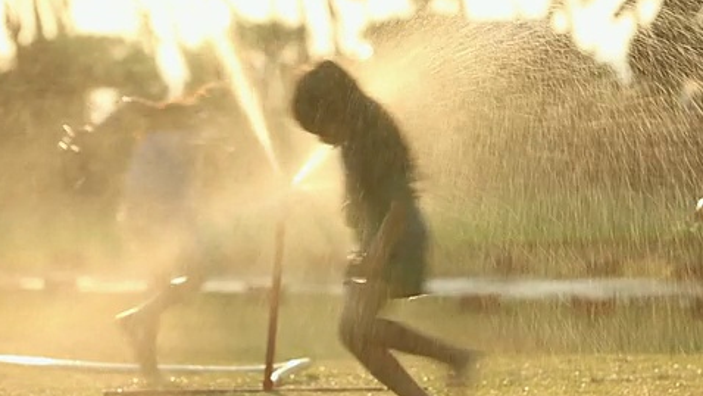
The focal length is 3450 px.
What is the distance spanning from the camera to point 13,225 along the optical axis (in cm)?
6846

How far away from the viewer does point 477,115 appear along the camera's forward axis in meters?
36.0

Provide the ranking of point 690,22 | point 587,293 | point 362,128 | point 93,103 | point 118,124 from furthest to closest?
point 93,103, point 690,22, point 587,293, point 118,124, point 362,128

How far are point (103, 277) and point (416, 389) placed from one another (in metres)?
28.1

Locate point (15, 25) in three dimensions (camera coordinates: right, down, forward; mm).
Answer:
(-7038, -3603, 72309)

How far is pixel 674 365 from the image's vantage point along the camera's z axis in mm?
19642

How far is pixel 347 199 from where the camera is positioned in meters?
14.3

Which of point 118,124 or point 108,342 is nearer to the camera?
point 118,124

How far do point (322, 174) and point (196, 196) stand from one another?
725cm

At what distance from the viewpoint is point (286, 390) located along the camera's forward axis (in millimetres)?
17537

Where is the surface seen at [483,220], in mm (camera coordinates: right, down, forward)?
(1730, 290, 45374)

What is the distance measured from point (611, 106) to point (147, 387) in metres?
22.2

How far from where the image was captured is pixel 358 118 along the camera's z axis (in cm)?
1410

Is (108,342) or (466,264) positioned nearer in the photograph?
(108,342)

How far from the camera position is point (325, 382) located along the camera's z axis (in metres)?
18.5

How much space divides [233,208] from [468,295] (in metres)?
2.60

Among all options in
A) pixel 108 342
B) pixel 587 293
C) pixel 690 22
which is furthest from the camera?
pixel 690 22

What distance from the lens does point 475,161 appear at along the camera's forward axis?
41.0 m

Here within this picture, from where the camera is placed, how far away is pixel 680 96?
41.0 metres

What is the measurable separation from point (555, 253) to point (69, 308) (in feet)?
40.7

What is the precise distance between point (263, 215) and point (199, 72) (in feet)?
91.1

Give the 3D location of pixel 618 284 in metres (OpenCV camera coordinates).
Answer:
(2.65, 0.86, 34.34)
